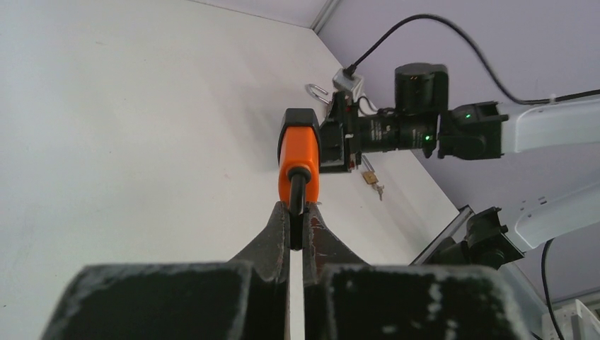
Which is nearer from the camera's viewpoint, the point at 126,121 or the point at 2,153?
the point at 2,153

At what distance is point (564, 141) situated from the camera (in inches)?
14.51

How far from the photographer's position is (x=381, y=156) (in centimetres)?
72.5

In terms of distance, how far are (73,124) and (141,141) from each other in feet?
0.240

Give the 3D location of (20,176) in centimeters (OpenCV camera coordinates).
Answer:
(-27.3, 0.5, 29.3)

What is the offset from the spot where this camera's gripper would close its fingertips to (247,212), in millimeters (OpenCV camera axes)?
(-72, 38, 267)

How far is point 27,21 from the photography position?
401 mm

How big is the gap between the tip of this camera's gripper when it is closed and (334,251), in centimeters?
6.6

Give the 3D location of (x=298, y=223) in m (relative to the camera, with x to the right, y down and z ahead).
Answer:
(-0.001, 0.020, 0.115)

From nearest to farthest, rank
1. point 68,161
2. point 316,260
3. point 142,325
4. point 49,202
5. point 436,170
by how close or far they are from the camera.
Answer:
1. point 142,325
2. point 316,260
3. point 49,202
4. point 68,161
5. point 436,170

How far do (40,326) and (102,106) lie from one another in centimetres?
25.8

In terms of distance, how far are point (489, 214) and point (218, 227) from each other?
0.440 metres

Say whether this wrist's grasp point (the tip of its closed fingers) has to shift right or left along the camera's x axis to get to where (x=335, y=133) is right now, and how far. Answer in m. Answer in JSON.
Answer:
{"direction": "right", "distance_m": 0.049}

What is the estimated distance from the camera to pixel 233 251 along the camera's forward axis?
371mm

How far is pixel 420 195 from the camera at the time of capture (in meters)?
0.718

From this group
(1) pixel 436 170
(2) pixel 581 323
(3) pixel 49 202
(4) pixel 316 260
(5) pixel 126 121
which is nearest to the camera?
(4) pixel 316 260

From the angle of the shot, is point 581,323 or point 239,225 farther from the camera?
point 581,323

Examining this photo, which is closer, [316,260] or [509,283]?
[316,260]

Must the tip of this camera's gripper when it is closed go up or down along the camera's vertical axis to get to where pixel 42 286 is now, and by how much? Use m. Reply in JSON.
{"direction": "down", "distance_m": 0.080}

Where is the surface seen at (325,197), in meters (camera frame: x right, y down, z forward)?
(0.042, 0.046, 0.524)

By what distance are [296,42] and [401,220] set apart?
1.832 ft

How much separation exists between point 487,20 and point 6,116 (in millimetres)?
903

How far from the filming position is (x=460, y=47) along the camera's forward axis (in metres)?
0.760

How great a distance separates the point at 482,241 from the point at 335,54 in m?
0.734

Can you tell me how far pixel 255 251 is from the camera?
3.36 inches

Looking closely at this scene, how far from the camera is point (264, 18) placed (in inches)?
32.73

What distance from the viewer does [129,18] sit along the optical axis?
520mm
